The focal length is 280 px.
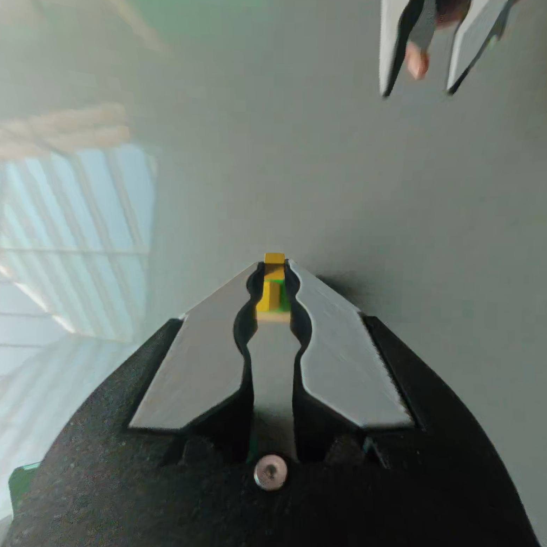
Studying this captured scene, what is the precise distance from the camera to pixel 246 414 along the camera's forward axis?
2.87 inches

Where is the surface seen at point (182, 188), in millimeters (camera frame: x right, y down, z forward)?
(-125, -115, 401)

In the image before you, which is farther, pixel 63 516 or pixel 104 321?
pixel 104 321

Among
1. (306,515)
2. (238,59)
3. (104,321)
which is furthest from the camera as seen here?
(104,321)

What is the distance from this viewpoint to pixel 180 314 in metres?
0.383

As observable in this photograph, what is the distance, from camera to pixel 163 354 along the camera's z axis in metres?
0.081

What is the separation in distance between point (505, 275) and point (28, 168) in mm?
724

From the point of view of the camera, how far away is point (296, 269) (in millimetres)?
126

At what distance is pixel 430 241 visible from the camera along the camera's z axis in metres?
0.283

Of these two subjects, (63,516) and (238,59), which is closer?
(63,516)

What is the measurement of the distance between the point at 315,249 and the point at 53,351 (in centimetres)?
45.9

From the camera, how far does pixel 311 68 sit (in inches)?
13.76

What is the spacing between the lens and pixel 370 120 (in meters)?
0.318

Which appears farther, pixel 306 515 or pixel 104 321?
pixel 104 321

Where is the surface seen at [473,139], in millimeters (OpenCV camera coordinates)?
(194, -129, 280)

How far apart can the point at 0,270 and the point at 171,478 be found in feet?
2.240

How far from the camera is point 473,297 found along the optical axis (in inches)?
10.42

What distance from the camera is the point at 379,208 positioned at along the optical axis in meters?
0.305

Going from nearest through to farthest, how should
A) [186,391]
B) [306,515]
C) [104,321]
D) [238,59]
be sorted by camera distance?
[306,515]
[186,391]
[238,59]
[104,321]

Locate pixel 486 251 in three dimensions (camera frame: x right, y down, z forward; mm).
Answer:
(202, -20, 265)

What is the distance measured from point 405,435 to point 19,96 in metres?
0.783

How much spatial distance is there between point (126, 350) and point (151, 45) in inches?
17.72

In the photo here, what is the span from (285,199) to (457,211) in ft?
0.591
